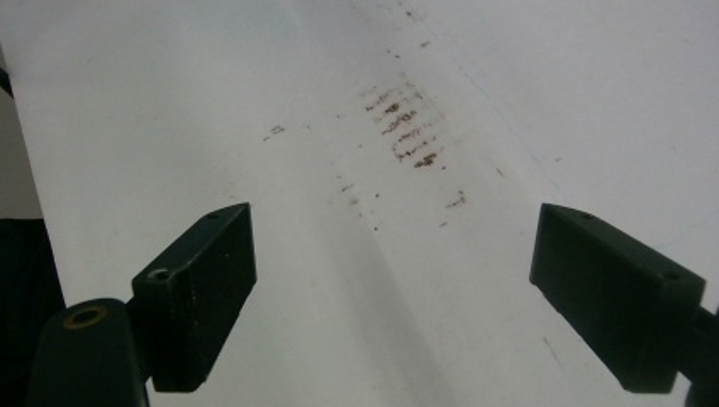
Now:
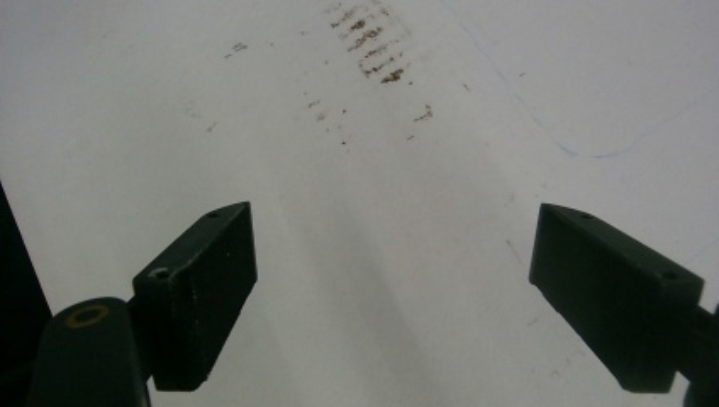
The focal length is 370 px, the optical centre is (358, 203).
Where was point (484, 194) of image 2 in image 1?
[519, 286]
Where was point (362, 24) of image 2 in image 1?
[396, 107]
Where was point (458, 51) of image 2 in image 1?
[492, 135]
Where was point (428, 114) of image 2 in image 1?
[461, 200]
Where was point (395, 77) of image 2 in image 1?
[428, 161]
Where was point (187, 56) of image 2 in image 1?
[228, 138]
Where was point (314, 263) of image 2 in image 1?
[343, 354]
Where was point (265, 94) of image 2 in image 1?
[300, 176]
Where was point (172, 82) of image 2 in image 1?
[213, 163]
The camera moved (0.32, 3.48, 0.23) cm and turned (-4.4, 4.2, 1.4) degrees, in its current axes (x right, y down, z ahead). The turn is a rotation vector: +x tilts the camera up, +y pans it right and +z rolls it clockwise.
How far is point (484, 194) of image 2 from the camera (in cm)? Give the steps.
Same point in image 1: (519, 286)
Lens distortion: small
With the camera's turn undone = (519, 286) rotated by (4.4, -4.2, -1.4) degrees = (487, 251)
Disparity in y = 251 - 194 = 57 px
Pixels from centre = 251 - 203 = 48 px
Depth = (focal length * move down - pixels from centre * move ahead) / disparity = (370 * 3.48 - 48 * 0.23) / 57 = (1287.6 - 11.04) / 57 = 1276.56 / 57 = 22.4 cm
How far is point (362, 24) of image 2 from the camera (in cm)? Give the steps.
Same point in image 1: (396, 107)
Lens distortion: small
With the camera's turn undone = (396, 107) rotated by (4.4, -4.2, -1.4) degrees = (367, 76)
Disparity in y = 76 - 24 = 52 px
Pixels from centre = 76 - 203 = -127 px
Depth = (focal length * move down - pixels from centre * move ahead) / disparity = (370 * 3.48 - (-127) * 0.23) / 52 = (1287.6 - (-29.21)) / 52 = 1316.81 / 52 = 25.3 cm
